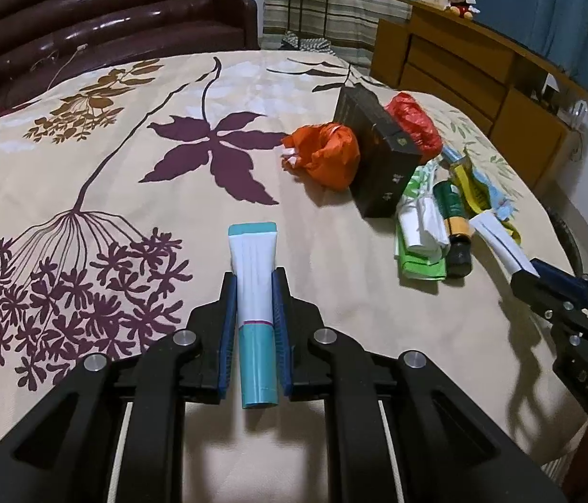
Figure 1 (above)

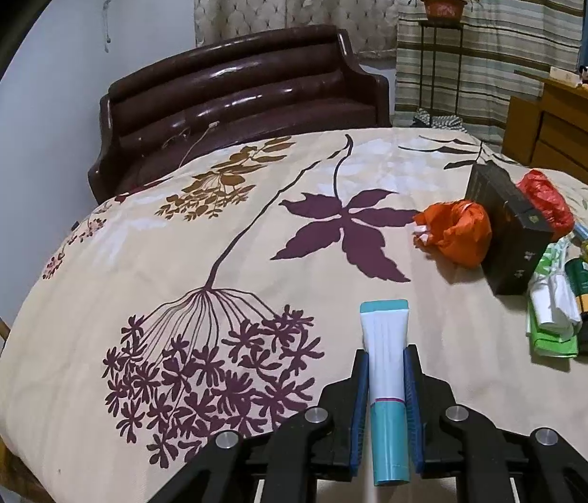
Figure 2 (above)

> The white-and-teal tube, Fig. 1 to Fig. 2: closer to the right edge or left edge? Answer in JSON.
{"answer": "right edge"}
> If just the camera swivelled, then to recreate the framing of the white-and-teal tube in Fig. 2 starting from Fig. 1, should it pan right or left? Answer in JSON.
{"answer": "left"}
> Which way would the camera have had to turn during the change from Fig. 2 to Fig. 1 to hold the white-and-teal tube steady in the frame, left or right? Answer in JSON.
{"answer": "left"}
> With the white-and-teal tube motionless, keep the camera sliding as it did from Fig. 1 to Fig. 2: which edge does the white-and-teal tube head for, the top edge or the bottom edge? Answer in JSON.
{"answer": "the bottom edge"}
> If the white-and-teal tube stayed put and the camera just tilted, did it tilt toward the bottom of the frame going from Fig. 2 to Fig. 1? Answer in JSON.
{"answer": "yes"}
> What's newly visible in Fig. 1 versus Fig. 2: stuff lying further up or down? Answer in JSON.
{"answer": "down"}
